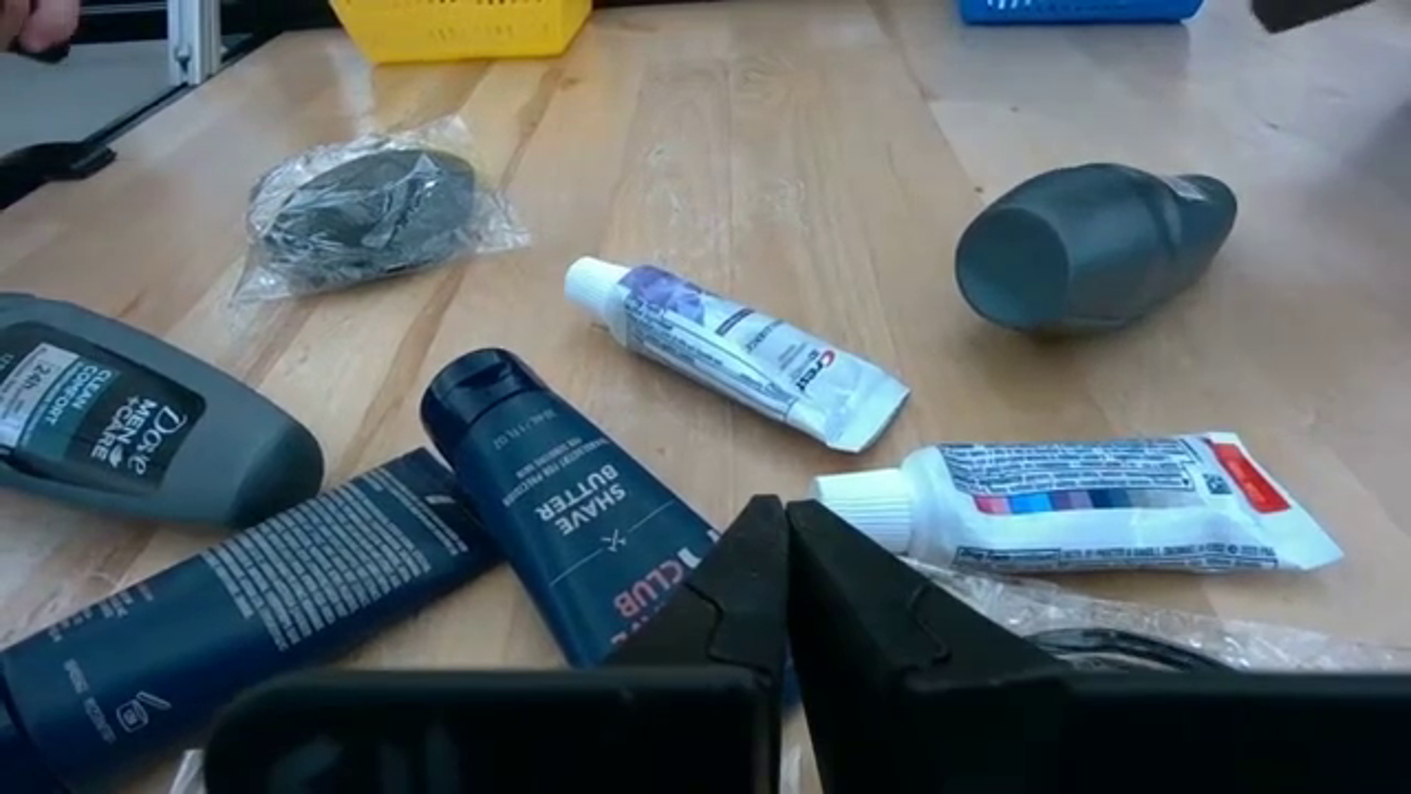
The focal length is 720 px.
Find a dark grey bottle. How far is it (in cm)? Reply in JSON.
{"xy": [1099, 239], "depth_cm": 17.5}
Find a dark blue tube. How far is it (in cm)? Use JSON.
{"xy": [120, 680], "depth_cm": 12.3}
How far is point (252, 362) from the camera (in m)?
0.22
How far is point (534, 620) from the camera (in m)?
0.15
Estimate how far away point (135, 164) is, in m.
0.35
